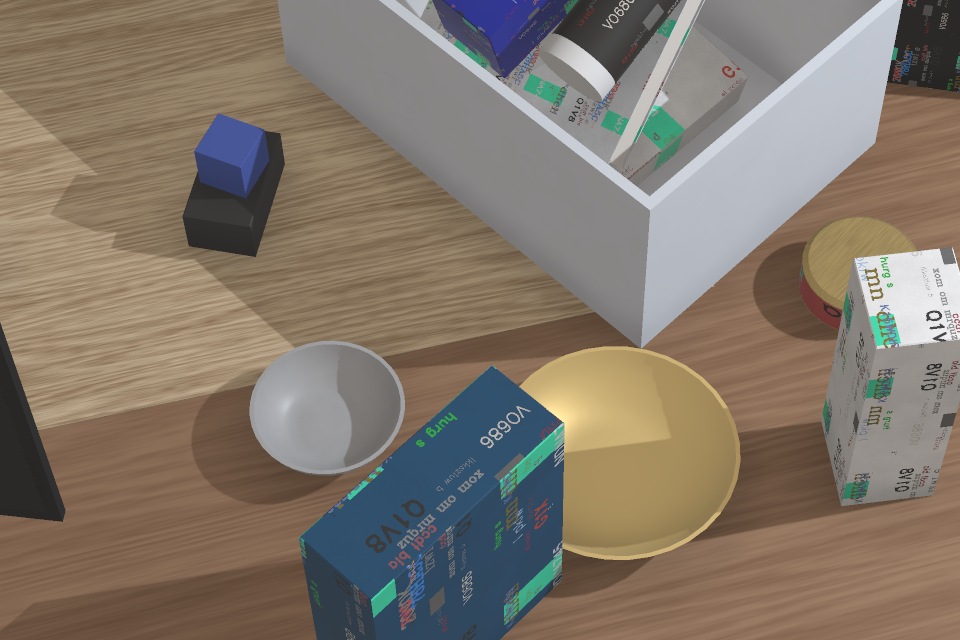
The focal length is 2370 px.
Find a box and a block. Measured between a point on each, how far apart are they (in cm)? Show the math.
Box: pixel (894, 376), depth ~ 149.5 cm
Block: pixel (232, 155), depth ~ 171.2 cm
Gap in the image plane ~ 46.6 cm
Depth gap = 171.2 - 149.5 = 21.7 cm
Total distance = sqrt(gap in the image plane**2 + depth gap**2) = sqrt(46.6**2 + 21.7**2) = 51.4 cm
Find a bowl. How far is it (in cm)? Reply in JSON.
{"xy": [637, 450], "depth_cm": 165.7}
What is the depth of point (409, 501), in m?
1.404
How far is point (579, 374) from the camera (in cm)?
167.0
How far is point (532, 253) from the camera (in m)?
1.742
